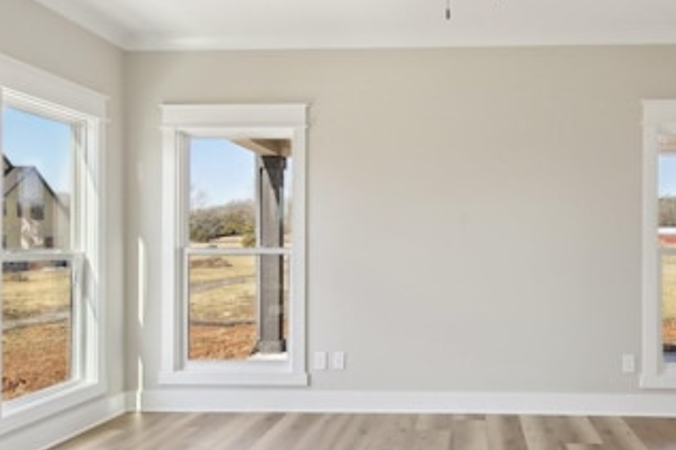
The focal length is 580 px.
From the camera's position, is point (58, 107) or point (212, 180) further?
point (212, 180)

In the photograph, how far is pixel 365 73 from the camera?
4363mm

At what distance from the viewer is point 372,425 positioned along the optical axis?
3970 mm

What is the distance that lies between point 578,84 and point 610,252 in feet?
4.09

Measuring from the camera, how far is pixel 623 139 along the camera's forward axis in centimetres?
392

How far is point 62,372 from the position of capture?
169 inches

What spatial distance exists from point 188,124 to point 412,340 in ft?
7.58

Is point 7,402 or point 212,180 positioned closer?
point 7,402

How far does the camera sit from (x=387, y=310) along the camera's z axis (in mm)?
4274

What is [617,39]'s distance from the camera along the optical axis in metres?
3.93

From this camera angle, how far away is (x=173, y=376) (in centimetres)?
458

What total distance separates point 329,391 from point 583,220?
223 centimetres

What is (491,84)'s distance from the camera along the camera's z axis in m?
4.15

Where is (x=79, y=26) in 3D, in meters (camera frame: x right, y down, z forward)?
(-1.64, -1.31, 4.22)

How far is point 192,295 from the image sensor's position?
474 cm

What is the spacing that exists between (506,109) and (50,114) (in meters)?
3.01

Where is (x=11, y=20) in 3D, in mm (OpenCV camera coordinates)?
(-1770, -1149, 3654)

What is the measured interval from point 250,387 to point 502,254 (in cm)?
209

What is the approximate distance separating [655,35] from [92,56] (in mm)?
3948

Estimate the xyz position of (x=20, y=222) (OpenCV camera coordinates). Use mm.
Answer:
(-1835, -13, 3878)

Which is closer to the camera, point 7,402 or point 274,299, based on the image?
point 7,402
